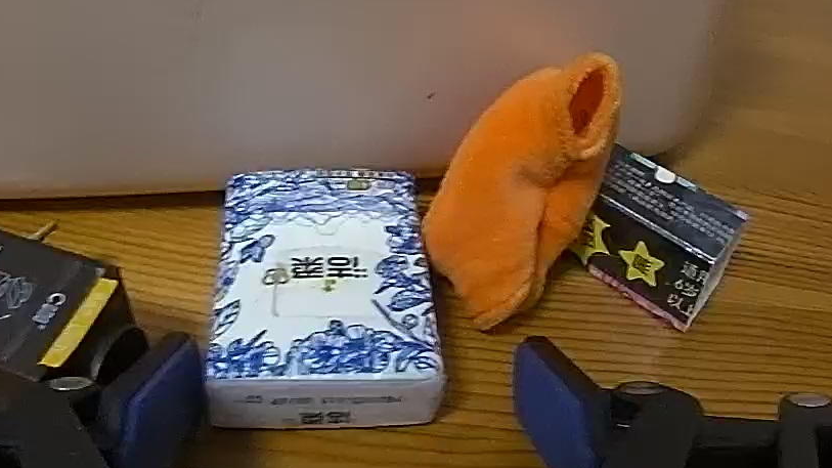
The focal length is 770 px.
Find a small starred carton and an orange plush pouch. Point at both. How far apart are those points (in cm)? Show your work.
Small starred carton: at (657, 241), depth ≈ 17.3 cm
Orange plush pouch: at (520, 184), depth ≈ 16.4 cm
Difference in the image plane ≈ 3.8 cm
Depth difference = 17.3 - 16.4 = 0.9 cm
Total distance = √(difference in the image plane² + depth difference²) = √(3.8² + 0.9²) = 3.9 cm
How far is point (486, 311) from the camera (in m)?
0.168
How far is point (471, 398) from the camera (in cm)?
16.1
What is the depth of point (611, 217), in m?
0.180
